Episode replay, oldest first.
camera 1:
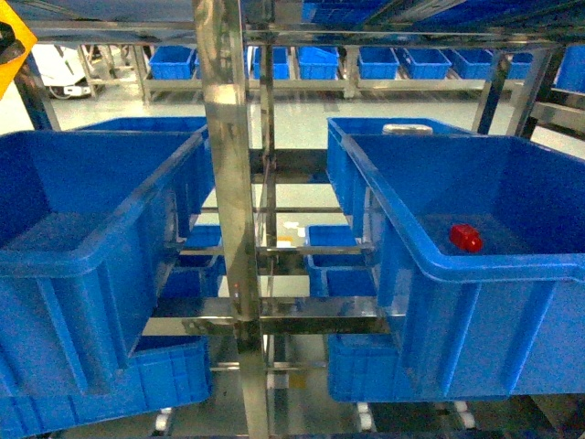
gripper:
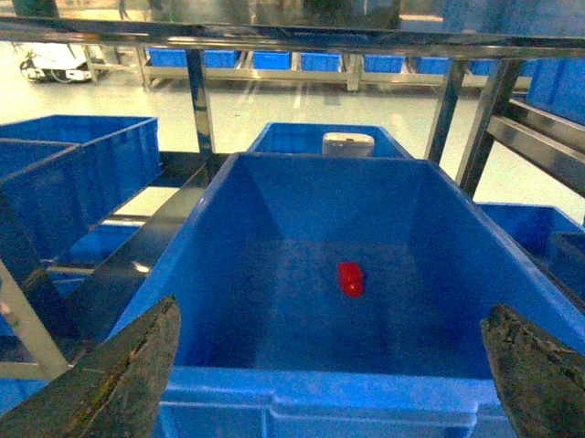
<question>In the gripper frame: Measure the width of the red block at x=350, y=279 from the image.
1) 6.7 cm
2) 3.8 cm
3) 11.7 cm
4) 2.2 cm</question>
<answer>2) 3.8 cm</answer>
